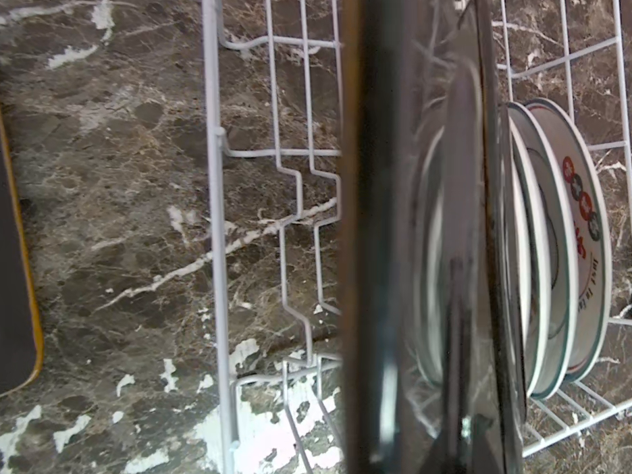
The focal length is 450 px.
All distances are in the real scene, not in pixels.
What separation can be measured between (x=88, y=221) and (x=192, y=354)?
0.340 ft

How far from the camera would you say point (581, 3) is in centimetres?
46.3

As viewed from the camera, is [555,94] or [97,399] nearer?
[97,399]

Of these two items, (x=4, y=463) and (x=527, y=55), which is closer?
(x=4, y=463)

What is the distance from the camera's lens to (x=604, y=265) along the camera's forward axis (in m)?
0.23

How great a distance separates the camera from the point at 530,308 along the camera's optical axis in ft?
0.71

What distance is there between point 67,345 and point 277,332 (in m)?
0.12

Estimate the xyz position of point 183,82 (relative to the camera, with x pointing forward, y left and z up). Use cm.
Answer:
(34.2, 8.7, 10.3)

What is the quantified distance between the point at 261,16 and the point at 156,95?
9.5 cm

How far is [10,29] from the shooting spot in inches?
12.38

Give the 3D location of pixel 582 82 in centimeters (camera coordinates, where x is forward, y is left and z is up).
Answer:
(46.4, -31.0, 17.0)

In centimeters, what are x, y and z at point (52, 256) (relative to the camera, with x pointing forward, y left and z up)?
(32.3, 15.1, -0.8)

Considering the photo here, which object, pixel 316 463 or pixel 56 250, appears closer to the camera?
pixel 56 250

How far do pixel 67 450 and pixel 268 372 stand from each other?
0.12 metres

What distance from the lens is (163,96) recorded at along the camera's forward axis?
0.34 meters

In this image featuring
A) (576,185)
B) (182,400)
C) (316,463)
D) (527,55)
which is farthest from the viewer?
(527,55)

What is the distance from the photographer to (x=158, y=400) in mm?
342

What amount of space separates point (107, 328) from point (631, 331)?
20.89 inches

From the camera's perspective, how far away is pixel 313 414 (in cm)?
37.2

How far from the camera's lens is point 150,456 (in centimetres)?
34.0

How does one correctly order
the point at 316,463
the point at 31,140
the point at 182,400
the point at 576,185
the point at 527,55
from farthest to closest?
the point at 527,55
the point at 316,463
the point at 182,400
the point at 31,140
the point at 576,185

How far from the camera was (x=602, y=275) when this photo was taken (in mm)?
229

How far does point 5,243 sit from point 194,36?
0.538ft
